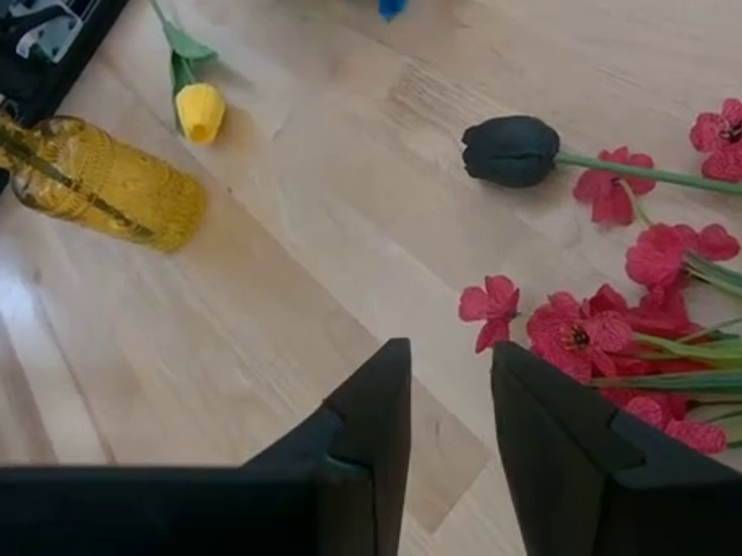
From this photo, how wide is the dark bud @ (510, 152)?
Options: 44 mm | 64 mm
44 mm

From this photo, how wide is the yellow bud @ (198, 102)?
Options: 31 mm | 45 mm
31 mm

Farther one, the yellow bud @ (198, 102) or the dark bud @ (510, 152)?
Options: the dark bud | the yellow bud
the yellow bud

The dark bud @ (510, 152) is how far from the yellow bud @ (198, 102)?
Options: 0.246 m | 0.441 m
0.246 m

